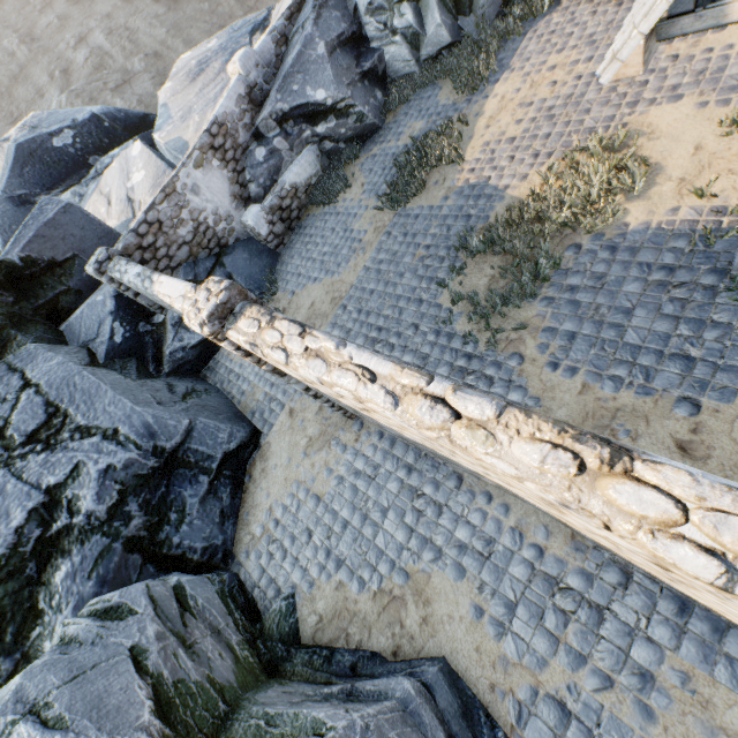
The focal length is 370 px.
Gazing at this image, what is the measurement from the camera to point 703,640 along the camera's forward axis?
3.37 metres

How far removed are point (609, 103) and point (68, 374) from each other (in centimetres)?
1097

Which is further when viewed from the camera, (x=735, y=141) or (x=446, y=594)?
(x=735, y=141)

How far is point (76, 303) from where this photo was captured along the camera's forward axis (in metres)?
9.60

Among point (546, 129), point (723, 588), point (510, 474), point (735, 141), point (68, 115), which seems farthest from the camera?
point (68, 115)

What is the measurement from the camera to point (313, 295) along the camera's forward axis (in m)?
8.89

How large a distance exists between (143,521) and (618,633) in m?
6.70

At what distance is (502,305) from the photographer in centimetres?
591

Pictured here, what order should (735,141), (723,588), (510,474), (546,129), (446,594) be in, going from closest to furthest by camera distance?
(723,588) → (510,474) → (446,594) → (735,141) → (546,129)

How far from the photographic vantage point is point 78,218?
1003 centimetres

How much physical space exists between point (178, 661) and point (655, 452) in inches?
228

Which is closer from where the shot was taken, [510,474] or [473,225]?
[510,474]

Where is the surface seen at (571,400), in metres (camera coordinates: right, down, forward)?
(2.65, 0.41, 4.83)

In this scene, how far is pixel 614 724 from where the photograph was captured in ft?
11.3

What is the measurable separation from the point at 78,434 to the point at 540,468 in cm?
721

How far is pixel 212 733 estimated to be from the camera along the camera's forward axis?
363 cm

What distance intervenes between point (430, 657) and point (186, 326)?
865 cm

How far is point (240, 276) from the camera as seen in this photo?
9961mm

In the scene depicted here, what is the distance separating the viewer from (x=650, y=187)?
5.52 m

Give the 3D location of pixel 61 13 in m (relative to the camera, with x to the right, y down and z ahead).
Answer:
(-34.69, -40.16, 41.66)

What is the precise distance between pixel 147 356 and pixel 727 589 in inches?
424

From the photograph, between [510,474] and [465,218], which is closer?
[510,474]

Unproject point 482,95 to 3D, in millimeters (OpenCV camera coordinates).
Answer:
(2691, -6488, 8742)
